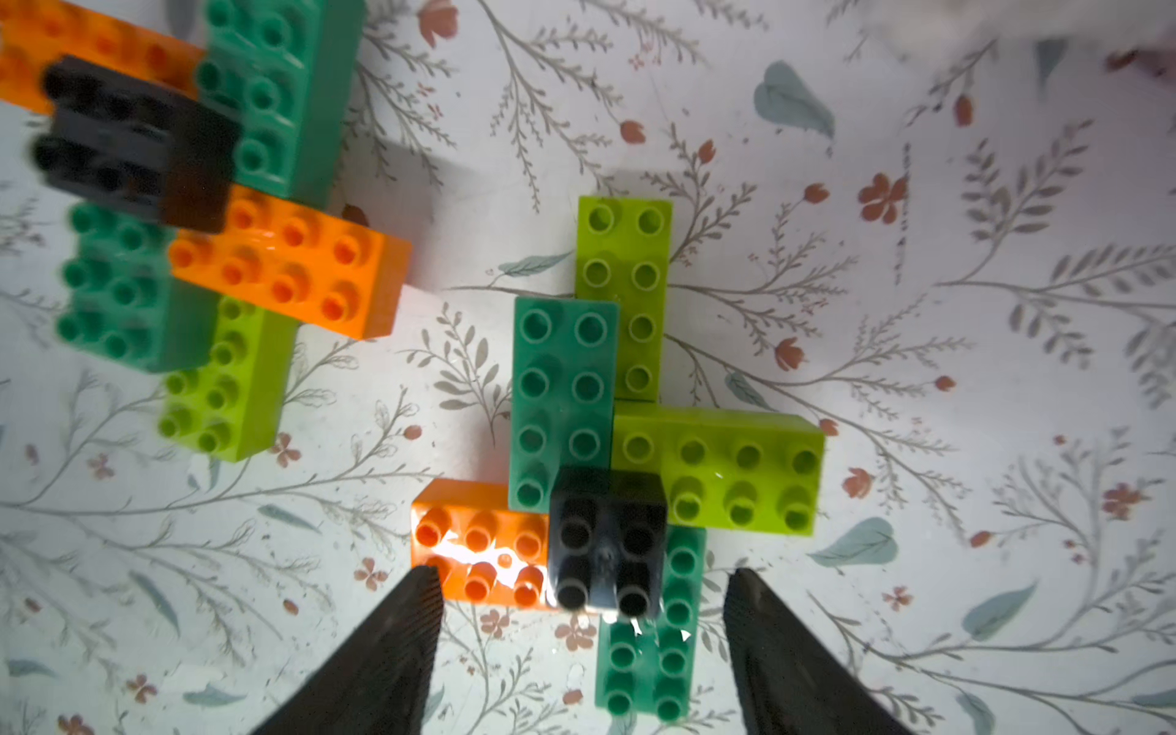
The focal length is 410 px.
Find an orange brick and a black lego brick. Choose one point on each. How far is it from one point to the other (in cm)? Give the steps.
Orange brick: at (296, 261), depth ≈ 12.7 cm
Black lego brick: at (136, 149), depth ≈ 10.7 cm
Gap in the image plane ≈ 3.7 cm
Depth gap = 12.7 - 10.7 = 2.0 cm
Distance = √(gap in the image plane² + depth gap²) = √(3.7² + 2.0²) = 4.2 cm
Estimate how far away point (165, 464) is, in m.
0.18
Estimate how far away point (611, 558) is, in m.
0.11
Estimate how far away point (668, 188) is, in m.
0.15
